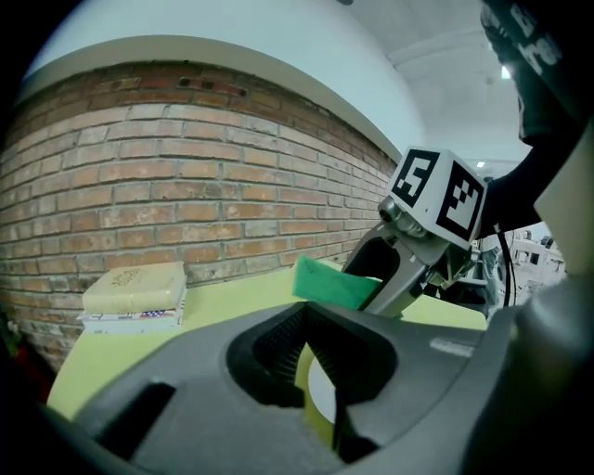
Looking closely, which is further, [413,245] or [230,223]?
[230,223]

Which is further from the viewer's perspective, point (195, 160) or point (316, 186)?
point (316, 186)

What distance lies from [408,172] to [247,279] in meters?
0.458

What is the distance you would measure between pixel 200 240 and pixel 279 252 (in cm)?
25.7

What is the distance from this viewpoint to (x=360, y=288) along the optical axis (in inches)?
6.34

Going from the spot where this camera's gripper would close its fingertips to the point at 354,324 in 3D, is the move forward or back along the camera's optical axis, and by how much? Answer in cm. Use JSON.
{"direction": "back", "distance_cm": 3.9}

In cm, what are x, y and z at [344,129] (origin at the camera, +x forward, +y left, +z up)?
(60.1, -22.8, 55.1)

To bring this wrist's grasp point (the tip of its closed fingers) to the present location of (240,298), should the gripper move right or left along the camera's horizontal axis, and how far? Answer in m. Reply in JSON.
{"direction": "left", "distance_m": 0.158}

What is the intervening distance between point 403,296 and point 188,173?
1.578ft

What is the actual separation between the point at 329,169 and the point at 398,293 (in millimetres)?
591

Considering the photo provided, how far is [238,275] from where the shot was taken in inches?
16.26

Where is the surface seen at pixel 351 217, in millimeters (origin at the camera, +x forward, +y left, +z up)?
(717, -270, 100)

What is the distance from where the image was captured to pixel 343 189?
65.2 cm

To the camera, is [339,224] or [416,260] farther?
[339,224]

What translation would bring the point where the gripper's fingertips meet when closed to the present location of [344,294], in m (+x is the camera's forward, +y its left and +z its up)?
(0.030, -0.039, -0.009)

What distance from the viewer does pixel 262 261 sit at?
45.6 cm

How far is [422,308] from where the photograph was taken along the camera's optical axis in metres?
0.254

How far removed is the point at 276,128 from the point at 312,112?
0.699ft

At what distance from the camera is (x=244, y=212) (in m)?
0.401

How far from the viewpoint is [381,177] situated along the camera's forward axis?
35.09 inches

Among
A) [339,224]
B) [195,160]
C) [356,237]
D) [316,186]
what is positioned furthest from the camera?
[356,237]

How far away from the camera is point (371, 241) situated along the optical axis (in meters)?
0.175

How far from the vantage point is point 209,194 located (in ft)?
1.098

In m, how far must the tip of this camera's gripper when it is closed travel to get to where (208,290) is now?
0.357

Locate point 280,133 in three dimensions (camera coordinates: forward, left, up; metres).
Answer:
(0.422, 0.069, 0.361)

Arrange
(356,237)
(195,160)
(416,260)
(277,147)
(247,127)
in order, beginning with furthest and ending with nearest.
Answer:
(356,237) → (277,147) → (247,127) → (195,160) → (416,260)

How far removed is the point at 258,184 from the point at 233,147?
0.133 m
